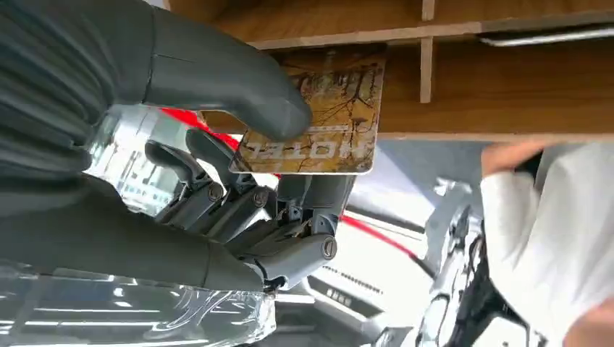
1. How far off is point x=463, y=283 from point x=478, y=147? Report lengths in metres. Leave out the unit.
1.17
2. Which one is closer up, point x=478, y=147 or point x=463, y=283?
point x=463, y=283
